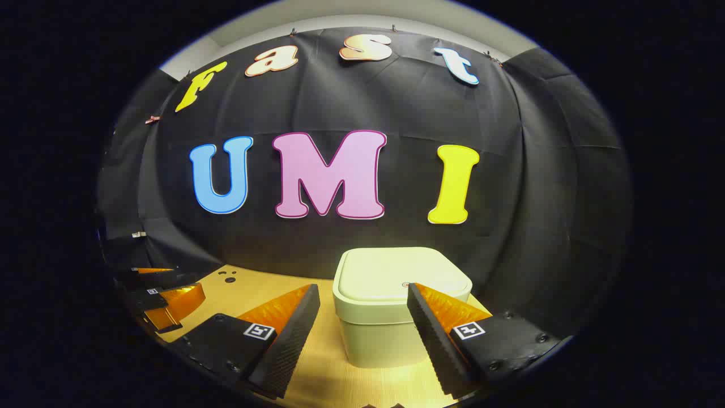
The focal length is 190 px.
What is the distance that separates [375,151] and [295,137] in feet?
0.819

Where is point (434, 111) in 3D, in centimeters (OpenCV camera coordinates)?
(23.1, -36.1, 47.1)

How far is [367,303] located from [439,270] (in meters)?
0.143

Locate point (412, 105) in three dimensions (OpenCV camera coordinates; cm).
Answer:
(15.9, -37.6, 46.7)

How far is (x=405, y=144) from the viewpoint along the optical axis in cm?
50.1

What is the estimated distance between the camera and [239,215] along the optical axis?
0.563 meters

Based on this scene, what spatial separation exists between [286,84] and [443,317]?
71.9 centimetres

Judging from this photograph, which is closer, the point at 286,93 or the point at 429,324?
the point at 429,324

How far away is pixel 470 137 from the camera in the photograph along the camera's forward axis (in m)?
0.489

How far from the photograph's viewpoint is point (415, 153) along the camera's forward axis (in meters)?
0.509

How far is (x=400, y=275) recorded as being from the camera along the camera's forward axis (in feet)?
0.830

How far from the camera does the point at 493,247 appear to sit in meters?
0.622

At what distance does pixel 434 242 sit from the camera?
615 millimetres

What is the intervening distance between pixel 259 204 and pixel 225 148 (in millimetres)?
272

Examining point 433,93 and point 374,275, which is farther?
point 433,93

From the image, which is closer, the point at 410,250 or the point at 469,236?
the point at 410,250

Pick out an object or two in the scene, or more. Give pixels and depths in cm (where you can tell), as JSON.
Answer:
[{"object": "bin", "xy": [391, 318], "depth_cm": 18.4}, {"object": "desktop", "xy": [318, 369]}]

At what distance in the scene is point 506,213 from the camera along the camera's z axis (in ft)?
1.875
